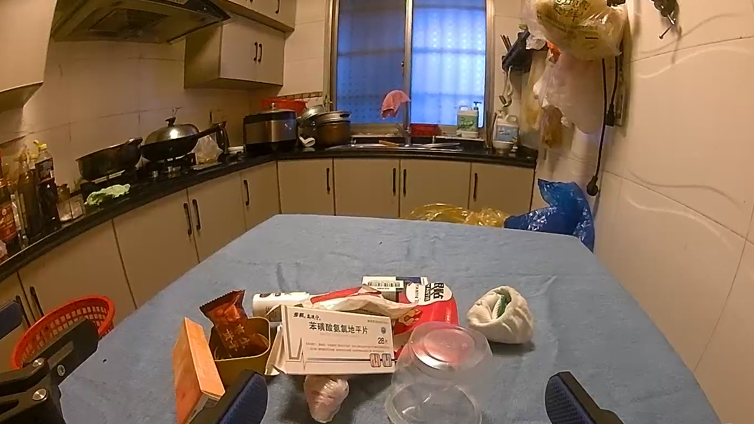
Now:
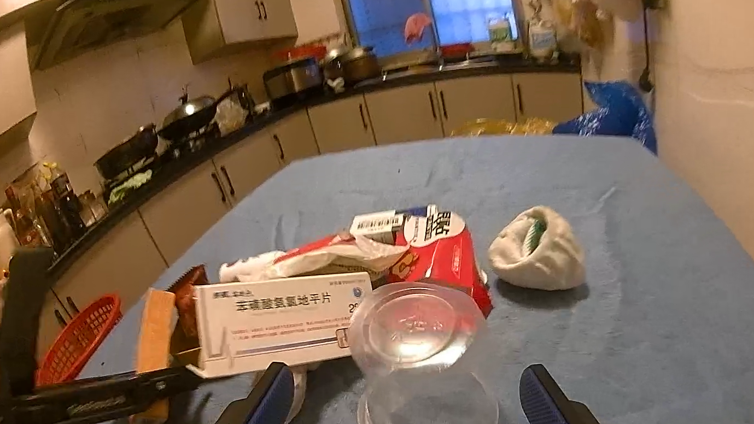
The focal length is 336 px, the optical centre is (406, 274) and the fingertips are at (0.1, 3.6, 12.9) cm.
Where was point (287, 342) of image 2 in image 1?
[340, 357]
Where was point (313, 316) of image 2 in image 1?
[357, 341]
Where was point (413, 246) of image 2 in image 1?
[417, 304]
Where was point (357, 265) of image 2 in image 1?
[377, 312]
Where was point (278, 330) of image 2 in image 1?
[335, 347]
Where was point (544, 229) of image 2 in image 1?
[508, 301]
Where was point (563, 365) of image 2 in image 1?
[520, 389]
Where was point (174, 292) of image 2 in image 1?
[209, 309]
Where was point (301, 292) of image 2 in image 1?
[350, 323]
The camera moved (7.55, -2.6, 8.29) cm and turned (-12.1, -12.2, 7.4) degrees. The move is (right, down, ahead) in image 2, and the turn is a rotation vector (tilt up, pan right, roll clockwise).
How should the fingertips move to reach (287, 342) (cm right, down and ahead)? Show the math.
In image 1: (340, 357)
Lens distortion: small
Corrected for the turn = (340, 357) rotated by (12.1, 12.2, -7.4) degrees = (420, 287)
Shift in x = 420 - 287 = 133 px
Pixels from centre = 420 - 406 = 14 px
Depth = (focal length × move right - pixels from centre × move ahead) / shift = (336 × 7.55 - 14 × 8.29) / 133 = (2536.8 - 116.06) / 133 = 2420.74 / 133 = 18.2 cm
Right of the camera ≈ -6.8 cm
Down from the camera ≈ 3.9 cm
Offset = (right, down, depth) - fingertips = (-6.8, 3.9, 18.2) - (0.1, 3.6, 12.9) = (-6.9, 0.3, 5.3) cm
If I closed now, would that point be between the fingertips? no
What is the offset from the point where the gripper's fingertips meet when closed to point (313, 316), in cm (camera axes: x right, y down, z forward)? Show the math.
In image 1: (357, 341)
Lens distortion: small
Corrected for the turn = (357, 341) rotated by (12.1, 12.2, -7.4) degrees = (434, 270)
Shift in x = 434 - 313 = 121 px
Pixels from centre = 434 - 406 = 28 px
Depth = (focal length × move right - pixels from centre × move ahead) / shift = (336 × 7.55 - 28 × 8.29) / 121 = (2536.8 - 232.12) / 121 = 2304.68 / 121 = 19.0 cm
Right of the camera = (x - centre x) × depth / focal length = (313 - 406) × 19.0 / 336 = -5.3 cm
Down from the camera = (y - centre y) × depth / focal length = (316 - 274) × 19.0 / 336 = 2.4 cm
Offset = (right, down, depth) - fingertips = (-5.3, 2.4, 19.0) - (0.1, 3.6, 12.9) = (-5.4, -1.2, 6.1) cm
If I closed now, would that point be between the fingertips? no
